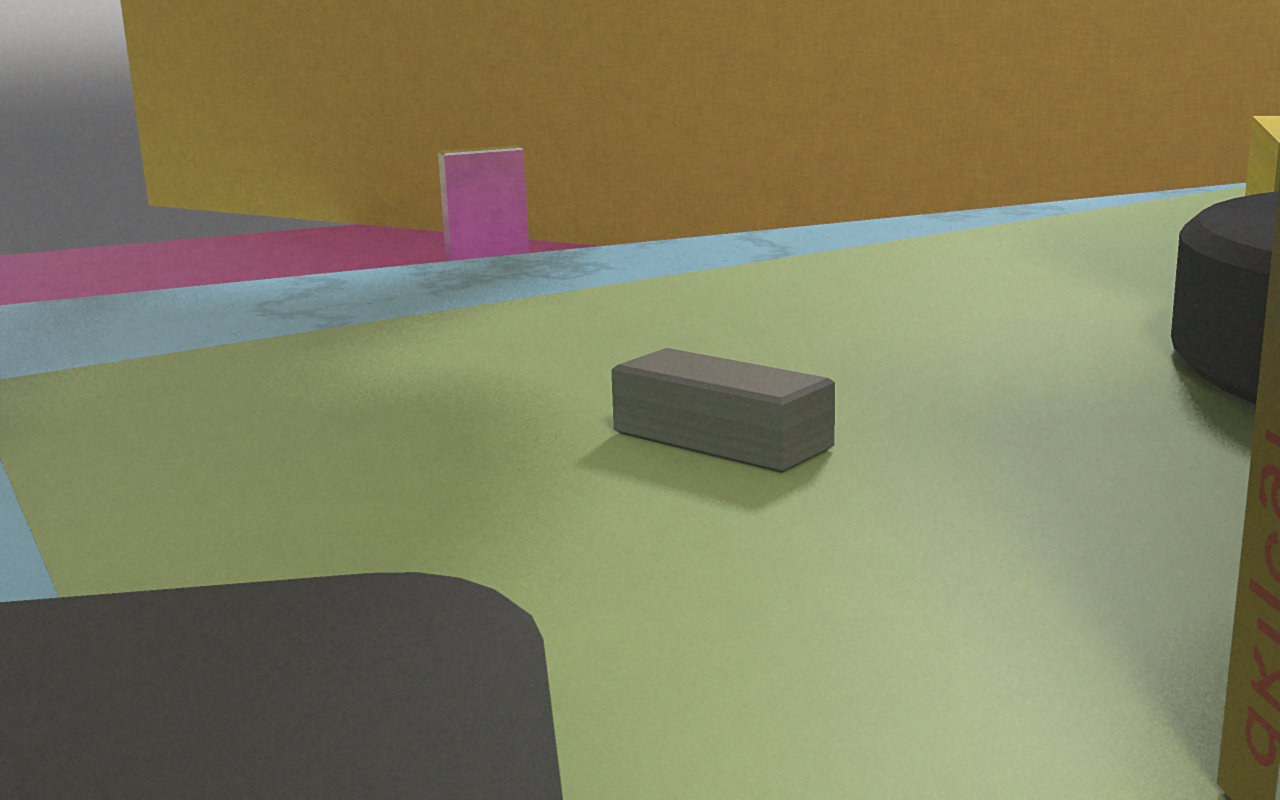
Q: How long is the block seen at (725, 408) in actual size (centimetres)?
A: 4.9 cm
